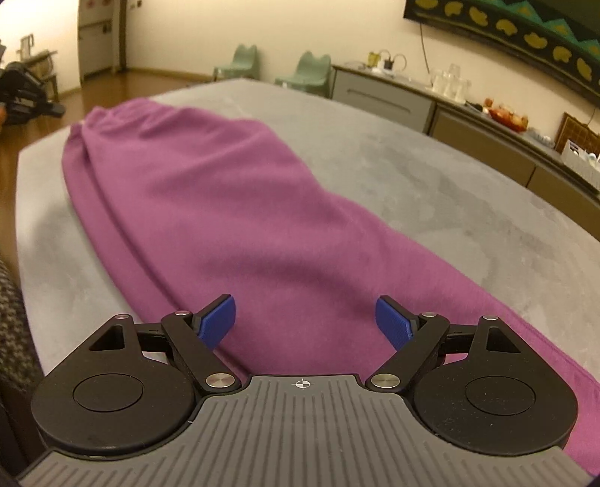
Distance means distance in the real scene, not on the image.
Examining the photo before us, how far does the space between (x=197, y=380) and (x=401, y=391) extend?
49mm

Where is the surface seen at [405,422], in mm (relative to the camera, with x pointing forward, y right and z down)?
(48, 21, 36)

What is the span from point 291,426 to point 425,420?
0.028 m

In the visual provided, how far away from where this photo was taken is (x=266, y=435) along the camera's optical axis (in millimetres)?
46

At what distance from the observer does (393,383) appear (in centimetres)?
6.0

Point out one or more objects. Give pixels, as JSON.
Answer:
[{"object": "trousers", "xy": [233, 210]}]

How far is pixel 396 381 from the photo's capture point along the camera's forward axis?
0.061 m

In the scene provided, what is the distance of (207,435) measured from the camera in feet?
0.148

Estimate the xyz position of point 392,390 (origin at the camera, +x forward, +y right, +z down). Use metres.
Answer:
(0.057, 0.020, 0.033)

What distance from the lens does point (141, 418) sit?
4.4 centimetres

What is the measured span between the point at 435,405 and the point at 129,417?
0.067 m

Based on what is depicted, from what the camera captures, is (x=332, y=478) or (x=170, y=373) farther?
(x=170, y=373)

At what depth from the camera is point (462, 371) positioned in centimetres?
5.9

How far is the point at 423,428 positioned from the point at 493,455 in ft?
0.057

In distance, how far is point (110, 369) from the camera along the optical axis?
56 mm

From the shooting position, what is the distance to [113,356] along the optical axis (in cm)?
6.1
